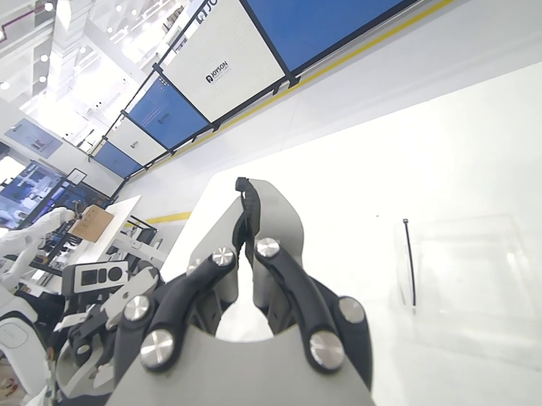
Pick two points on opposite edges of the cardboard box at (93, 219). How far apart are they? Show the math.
Real size ≈ 23.6 cm
Endpoints: (81, 237), (101, 209)
Apparent size = √((101 - 81)² + (237 - 209)²) = 34 px
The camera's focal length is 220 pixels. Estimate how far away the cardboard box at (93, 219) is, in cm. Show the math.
Depth = focal length × real size / apparent size = 220 × 23.6 / 34 = 152.7 cm
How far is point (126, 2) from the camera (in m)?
4.171
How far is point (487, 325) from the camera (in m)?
0.192
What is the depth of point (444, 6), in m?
1.493
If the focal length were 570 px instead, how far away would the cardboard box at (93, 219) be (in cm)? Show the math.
Depth = focal length × real size / apparent size = 570 × 23.6 / 34 = 395.6 cm
